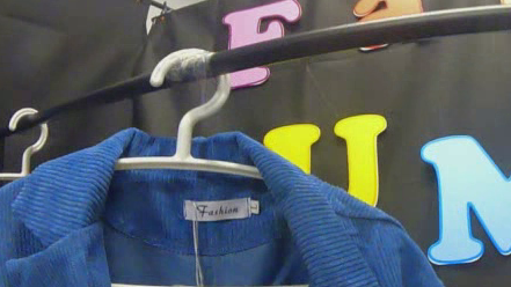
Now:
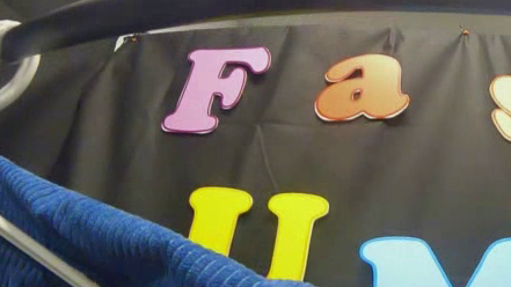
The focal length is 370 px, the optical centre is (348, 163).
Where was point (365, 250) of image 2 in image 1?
[425, 153]
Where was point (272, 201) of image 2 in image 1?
[337, 127]
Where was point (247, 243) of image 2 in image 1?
[324, 166]
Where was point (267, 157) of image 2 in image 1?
[322, 91]
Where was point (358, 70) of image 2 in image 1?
[381, 2]
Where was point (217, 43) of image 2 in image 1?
[245, 3]
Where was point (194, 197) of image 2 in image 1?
[269, 137]
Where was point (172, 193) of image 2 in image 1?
hidden
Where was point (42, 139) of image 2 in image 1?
[108, 125]
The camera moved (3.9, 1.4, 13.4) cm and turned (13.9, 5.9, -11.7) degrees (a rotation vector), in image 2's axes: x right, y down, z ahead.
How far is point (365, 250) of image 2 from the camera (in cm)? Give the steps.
Same point in image 1: (425, 153)
Lens distortion: too large to triangulate
Depth by eye ~ 62.2 cm
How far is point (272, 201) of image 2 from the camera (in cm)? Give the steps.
Same point in image 1: (337, 127)
Lens distortion: too large to triangulate
Depth by eye ~ 71.4 cm
